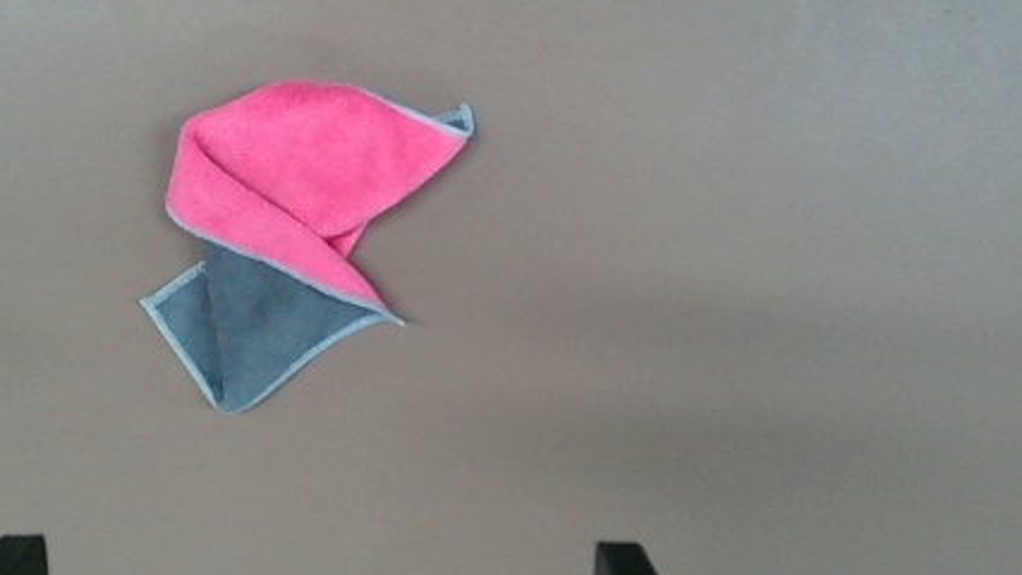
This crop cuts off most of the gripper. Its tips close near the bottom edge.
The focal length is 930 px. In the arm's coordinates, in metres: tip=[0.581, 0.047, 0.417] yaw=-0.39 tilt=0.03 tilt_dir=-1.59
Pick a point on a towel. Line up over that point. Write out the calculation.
Towel: at (286, 171)
Spot straight below the gripper: (361, 227)
Error right in the image ≈ -0.045 m
Error up in the image ≈ 0.037 m
Image right, in the arm's axes = (cos(yaw), sin(yaw)) = (cos(-0.39), sin(-0.39)) = (0.925, -0.380)
Image up, in the arm's axes = (-sin(yaw), cos(yaw)) = (0.380, 0.925)
Move = error right · image right + error up · image up = -0.045 · (0.925, -0.380) + 0.037 · (0.380, 0.925) = (-0.028, 0.051) m
Goal = tip + move = (0.581, 0.047) + (-0.028, 0.051) = (0.553, 0.098) m
Distance to move = √((-0.028)² + 0.051²) = 0.058 m
Lined up already (within 0.02 m)? 0.058 ≥ 0.02, so no
